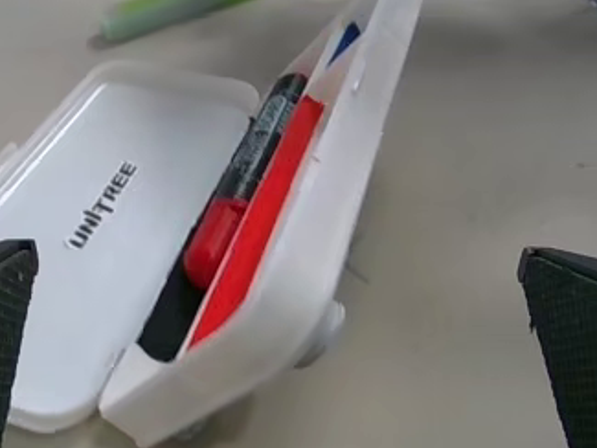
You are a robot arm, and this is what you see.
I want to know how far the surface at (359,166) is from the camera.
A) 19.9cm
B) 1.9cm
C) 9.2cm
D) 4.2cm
A
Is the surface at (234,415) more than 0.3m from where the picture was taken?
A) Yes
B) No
B
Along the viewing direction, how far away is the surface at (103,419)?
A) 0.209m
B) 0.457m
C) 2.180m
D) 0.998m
A
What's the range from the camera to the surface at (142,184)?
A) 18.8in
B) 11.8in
B
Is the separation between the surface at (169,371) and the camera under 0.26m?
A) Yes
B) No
A
